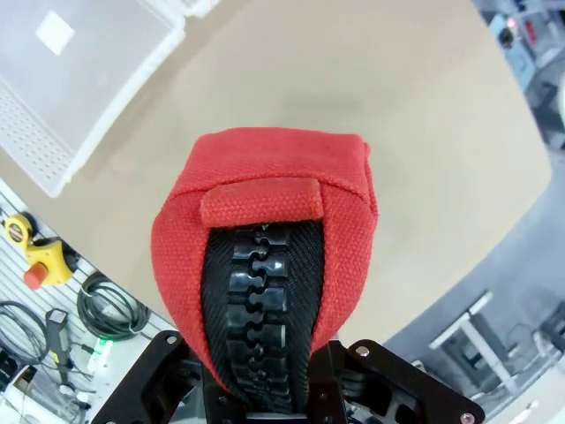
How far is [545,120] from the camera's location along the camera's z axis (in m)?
1.141

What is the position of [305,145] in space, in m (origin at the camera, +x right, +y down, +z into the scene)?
(0.007, -0.022, 0.097)

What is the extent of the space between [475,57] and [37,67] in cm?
53.3

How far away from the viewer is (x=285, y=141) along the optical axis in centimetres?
9.8

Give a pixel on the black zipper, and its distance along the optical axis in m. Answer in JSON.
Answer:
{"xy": [263, 283], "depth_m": 0.069}

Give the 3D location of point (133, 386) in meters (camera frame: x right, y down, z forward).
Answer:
(-0.044, 0.050, 0.079)

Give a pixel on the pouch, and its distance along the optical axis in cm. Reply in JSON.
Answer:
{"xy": [265, 190], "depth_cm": 7.5}

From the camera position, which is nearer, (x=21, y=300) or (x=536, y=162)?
(x=536, y=162)

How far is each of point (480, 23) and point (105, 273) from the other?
591mm

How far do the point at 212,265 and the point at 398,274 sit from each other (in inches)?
16.04

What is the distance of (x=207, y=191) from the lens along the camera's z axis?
3.08 inches

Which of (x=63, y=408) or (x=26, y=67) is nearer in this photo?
(x=26, y=67)

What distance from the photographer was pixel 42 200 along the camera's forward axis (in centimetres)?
33.3

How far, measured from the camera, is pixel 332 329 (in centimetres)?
7.4

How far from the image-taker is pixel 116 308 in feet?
1.703

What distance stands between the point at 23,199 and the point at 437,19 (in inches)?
22.33

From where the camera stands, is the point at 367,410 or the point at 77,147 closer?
the point at 367,410

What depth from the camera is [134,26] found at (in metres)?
0.271

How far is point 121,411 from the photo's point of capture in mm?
69
